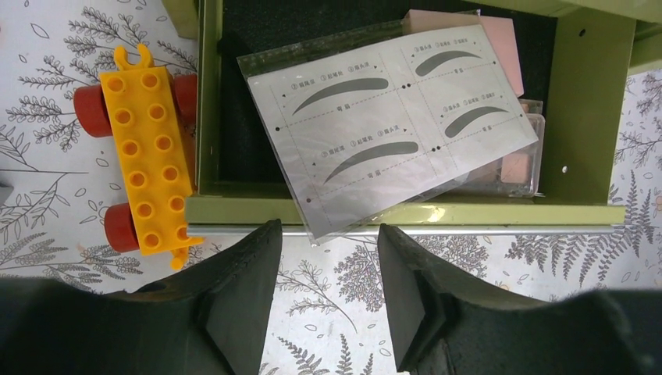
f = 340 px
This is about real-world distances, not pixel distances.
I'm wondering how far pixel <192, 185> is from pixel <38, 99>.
Approx. 10.0 cm.
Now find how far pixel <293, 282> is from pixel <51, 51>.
Approx. 19.4 cm.
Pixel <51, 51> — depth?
Approx. 18.4 cm.
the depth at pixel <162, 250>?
Approx. 17.6 cm.
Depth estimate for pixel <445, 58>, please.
Approx. 18.8 cm.
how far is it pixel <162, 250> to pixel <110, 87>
Approx. 8.6 cm.
